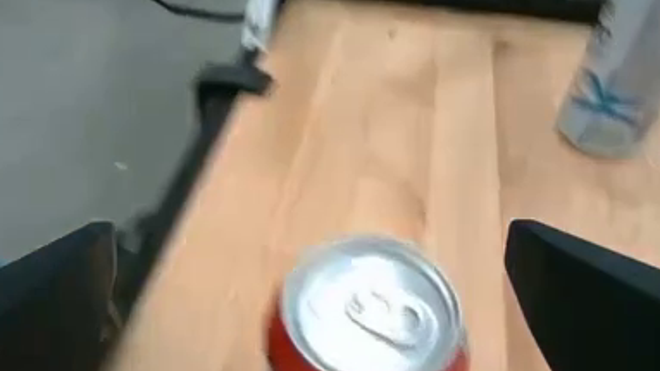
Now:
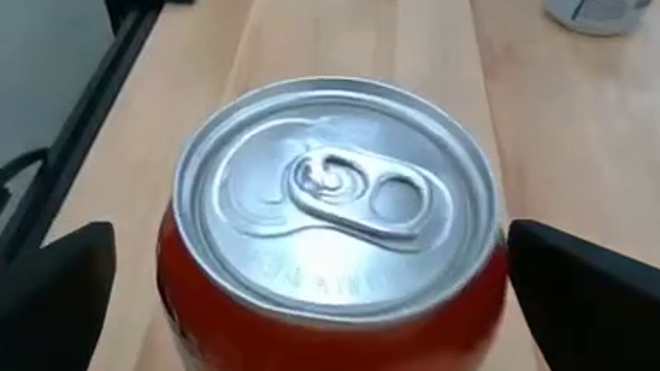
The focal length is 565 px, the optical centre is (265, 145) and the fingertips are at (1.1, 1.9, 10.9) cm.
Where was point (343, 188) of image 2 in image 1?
[376, 312]
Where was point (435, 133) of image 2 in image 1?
[434, 280]
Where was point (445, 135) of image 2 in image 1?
[439, 282]
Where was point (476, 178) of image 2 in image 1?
[451, 310]
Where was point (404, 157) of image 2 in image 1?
[413, 295]
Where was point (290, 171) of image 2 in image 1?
[349, 298]
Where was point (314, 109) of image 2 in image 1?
[366, 258]
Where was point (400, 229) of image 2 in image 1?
[405, 339]
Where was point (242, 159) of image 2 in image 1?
[323, 286]
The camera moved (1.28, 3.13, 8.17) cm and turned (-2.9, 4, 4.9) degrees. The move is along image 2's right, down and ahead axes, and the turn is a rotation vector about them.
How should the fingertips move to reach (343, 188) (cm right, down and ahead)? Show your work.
In image 1: (376, 312)
Lens distortion: small
With the camera's turn undone = (376, 312) rotated by (2.9, -4, -4.9) degrees = (347, 271)
Disparity in y = 271 − 188 = 83 px
Pixels from centre = 271 − 145 = 126 px
Depth = (focal length × move down − pixels from centre × move ahead) ÷ disparity = (565 × 3.13 − 126 × 8.17) ÷ 83 = (1768.45 − 1029.42) ÷ 83 = 739.03 ÷ 83 = 8.9 cm
Right of the camera = (x − centre x) × depth ÷ focal length = (343 − 265) × 8.9 ÷ 565 = 1.2 cm
Down from the camera = (y − centre y) × depth ÷ focal length = (188 − 145) × 8.9 ÷ 565 = 0.7 cm
Offset = (right, down, depth) − fingertips = (1.2, 0.7, 8.9) − (1.1, 1.9, 10.9) = (0.1, -1.2, -2.0) cm
Between the fingers? maybe
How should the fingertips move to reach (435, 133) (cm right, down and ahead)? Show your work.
In image 1: (434, 280)
Lens distortion: small
With the camera's turn undone = (434, 280) rotated by (2.9, -4, -4.9) degrees = (400, 235)
Disparity in y = 235 − 133 = 102 px
Pixels from centre = 235 − 145 = 90 px
Depth = (focal length × move down − pixels from centre × move ahead) ÷ disparity = (565 × 3.13 − 90 × 8.17) ÷ 102 = (1768.45 − 735.3) ÷ 102 = 1033.15 ÷ 102 = 10.1 cm
Right of the camera = (x − centre x) × depth ÷ focal length = (435 − 265) × 10.1 ÷ 565 = 3.0 cm
Down from the camera = (y − centre y) × depth ÷ focal length = (133 − 145) × 10.1 ÷ 565 = -0.2 cm
Offset = (right, down, depth) − fingertips = (3.0, -0.2, 10.1) − (1.1, 1.9, 10.9) = (1.9, -2.1, -0.8) cm
Between the fingers? no
